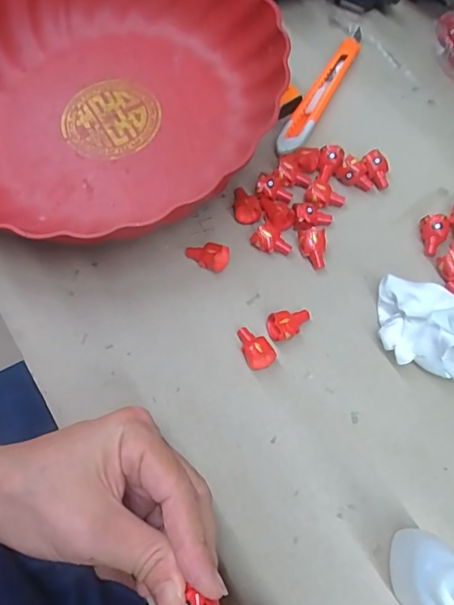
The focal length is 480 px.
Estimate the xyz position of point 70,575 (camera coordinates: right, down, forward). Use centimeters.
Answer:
(-12.0, 20.9, 36.8)

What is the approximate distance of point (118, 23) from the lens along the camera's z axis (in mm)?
379

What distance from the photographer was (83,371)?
28.3 centimetres

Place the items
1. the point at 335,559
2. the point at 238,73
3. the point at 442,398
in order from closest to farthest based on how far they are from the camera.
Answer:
the point at 335,559, the point at 442,398, the point at 238,73

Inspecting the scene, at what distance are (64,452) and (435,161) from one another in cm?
30.0

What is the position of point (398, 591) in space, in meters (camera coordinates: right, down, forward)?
(0.084, 0.142, 0.236)

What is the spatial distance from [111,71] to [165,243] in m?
0.158

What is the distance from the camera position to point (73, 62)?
376 mm

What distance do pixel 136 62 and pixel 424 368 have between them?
0.998 feet

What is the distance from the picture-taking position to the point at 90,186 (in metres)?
0.330

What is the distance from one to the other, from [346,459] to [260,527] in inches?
2.28

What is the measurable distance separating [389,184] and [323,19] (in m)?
0.166

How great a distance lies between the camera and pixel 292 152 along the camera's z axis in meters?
0.329

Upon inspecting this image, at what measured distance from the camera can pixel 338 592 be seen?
238mm

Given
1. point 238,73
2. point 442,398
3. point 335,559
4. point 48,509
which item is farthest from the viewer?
point 238,73

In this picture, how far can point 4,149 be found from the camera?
0.344m

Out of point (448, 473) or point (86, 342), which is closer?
point (448, 473)

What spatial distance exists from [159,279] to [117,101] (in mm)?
147

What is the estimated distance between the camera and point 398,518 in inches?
9.84

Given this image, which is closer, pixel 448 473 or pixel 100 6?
pixel 448 473

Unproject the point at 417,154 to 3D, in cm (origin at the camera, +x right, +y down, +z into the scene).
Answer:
(13.4, -10.4, 33.9)

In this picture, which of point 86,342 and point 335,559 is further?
point 86,342

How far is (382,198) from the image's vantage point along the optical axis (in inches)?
12.92
